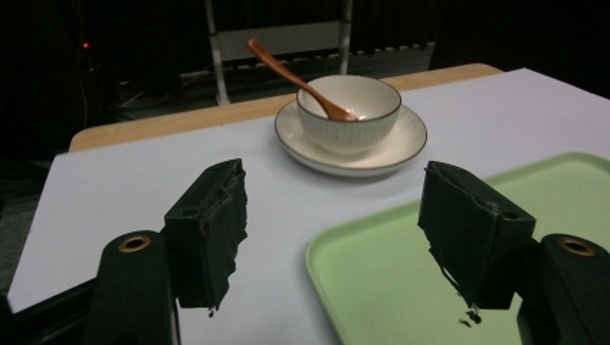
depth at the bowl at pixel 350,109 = 15.4 inches.
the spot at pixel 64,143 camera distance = 53.6 inches.
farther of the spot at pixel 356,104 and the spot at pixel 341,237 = The spot at pixel 356,104.
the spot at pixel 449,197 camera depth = 3.5 inches.
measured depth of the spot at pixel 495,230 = 2.8 inches.
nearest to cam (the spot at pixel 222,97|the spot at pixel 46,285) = The spot at pixel 46,285.
